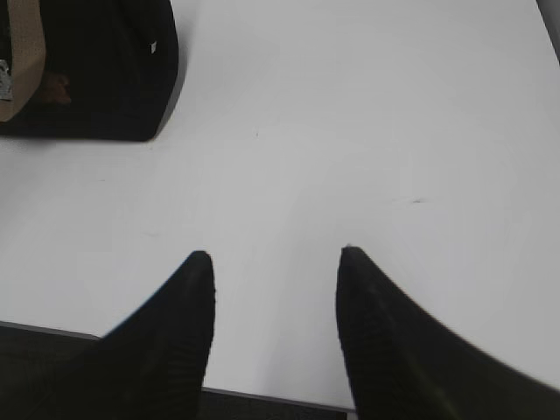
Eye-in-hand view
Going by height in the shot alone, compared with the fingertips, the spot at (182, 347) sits lower.
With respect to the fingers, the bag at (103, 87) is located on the left.
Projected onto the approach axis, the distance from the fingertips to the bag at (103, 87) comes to 28.7 cm.
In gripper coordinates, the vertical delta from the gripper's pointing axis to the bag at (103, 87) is 0.2 cm up.
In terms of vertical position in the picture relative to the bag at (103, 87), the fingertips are further down.
